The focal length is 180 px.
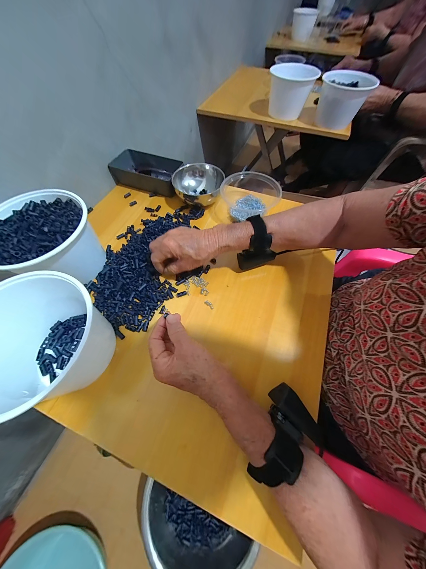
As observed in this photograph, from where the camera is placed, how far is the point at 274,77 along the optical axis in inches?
23.16

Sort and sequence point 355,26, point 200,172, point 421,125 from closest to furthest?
point 200,172 → point 421,125 → point 355,26

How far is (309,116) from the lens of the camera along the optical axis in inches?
26.75

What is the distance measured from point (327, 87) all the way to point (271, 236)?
63.8 centimetres

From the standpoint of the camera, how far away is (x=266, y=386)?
271mm

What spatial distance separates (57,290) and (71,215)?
13.7cm

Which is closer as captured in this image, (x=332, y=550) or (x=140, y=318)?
(x=332, y=550)

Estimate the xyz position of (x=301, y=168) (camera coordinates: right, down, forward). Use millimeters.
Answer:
(404, -532, 835)

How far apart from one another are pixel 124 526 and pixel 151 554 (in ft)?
0.570

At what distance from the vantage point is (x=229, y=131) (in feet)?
3.463

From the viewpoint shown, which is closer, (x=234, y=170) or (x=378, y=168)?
(x=378, y=168)

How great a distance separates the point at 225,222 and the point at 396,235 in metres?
0.309

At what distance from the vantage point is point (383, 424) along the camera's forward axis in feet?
0.691

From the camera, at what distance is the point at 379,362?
23.4cm

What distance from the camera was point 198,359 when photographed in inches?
8.62

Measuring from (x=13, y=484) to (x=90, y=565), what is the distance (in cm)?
37.4

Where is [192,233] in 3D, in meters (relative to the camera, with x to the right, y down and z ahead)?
(-0.035, -0.086, 0.308)

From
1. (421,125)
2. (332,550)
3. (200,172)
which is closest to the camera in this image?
(332,550)

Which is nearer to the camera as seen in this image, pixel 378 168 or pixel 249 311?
pixel 249 311

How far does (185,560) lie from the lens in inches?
18.37

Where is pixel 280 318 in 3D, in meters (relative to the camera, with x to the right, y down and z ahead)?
(0.122, 0.062, 0.330)

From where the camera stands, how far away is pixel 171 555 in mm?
463

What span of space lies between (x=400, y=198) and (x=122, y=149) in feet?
1.984
